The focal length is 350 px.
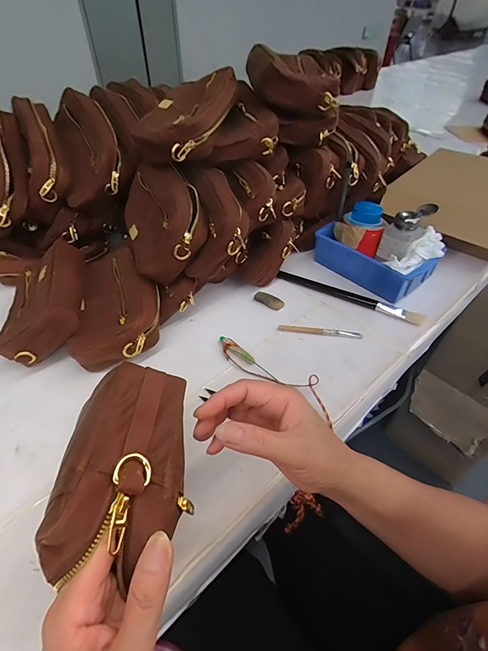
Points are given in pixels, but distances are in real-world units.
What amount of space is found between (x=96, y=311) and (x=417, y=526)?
46.3 centimetres

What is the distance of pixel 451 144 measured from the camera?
3.939 ft

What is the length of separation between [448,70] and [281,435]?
1.824 m

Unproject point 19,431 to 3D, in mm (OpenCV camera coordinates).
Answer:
(-275, 131, 424)

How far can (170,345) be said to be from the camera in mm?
530

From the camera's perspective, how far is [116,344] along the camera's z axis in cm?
46.0

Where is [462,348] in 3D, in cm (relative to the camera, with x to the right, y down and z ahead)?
(52.7, 5.5, 83.3)

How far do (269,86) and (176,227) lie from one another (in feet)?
0.927

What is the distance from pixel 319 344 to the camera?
53.2 cm

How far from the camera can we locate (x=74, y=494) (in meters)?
0.190

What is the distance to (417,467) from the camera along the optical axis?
1.160m

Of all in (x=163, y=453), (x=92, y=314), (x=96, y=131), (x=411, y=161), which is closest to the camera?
(x=163, y=453)

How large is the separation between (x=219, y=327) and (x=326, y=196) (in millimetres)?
319

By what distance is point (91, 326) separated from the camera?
1.585 feet

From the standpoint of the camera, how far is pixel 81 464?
202mm

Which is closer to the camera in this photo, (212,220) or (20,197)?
(212,220)

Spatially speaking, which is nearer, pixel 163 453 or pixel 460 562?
pixel 163 453

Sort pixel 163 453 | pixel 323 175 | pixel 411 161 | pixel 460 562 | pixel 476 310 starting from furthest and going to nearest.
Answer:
1. pixel 411 161
2. pixel 476 310
3. pixel 323 175
4. pixel 460 562
5. pixel 163 453

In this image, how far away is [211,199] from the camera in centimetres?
49.8

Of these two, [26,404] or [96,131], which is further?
[96,131]

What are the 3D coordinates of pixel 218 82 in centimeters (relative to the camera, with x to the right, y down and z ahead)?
(-4.0, -37.6, 53.6)

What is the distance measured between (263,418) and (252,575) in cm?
39.3

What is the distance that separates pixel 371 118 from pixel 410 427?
36.16 inches
